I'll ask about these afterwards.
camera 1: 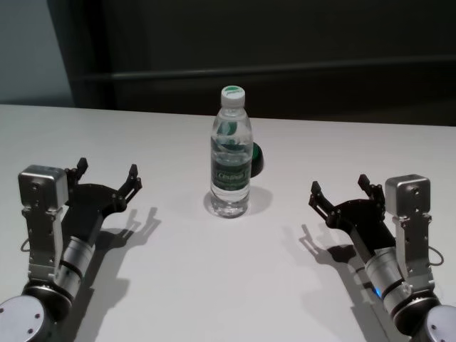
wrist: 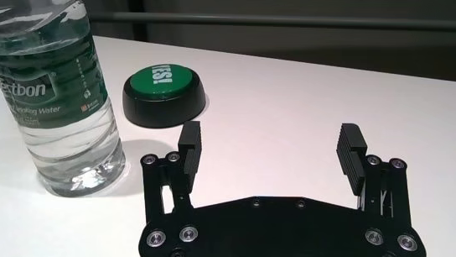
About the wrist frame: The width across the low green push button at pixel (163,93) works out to 8.3 cm.
